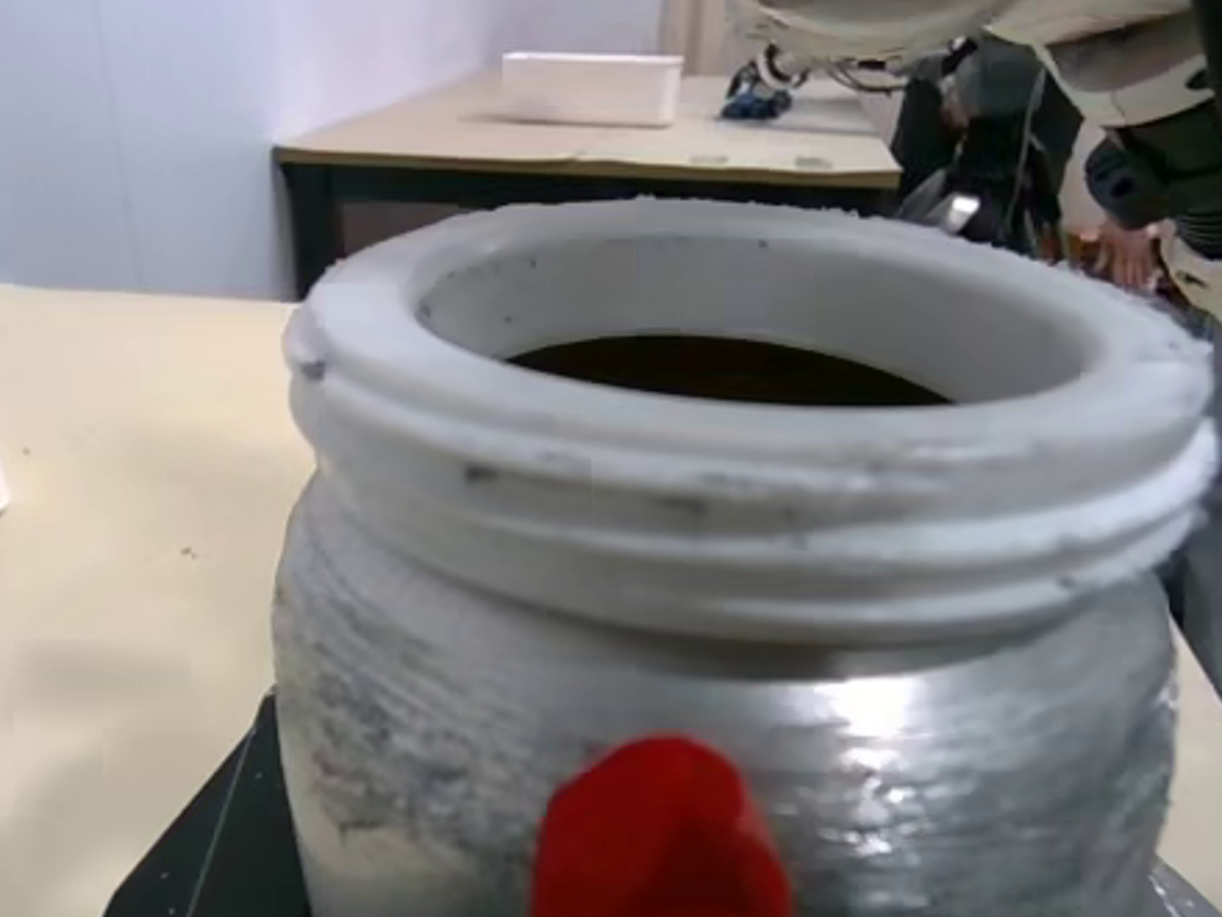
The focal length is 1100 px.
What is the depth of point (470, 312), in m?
0.066
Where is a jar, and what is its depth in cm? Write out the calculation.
Location: (1001, 693)
Edge pixels: (281, 730), (1170, 730)
Size in pixels = 1170 - 281 = 889 px
Real size ~ 4.9 cm
Distance = focal length * real size / size in pixels = 1100 * 4.9 / 889 = 6.1 cm
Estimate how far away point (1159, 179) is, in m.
0.238
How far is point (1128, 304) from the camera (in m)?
0.062
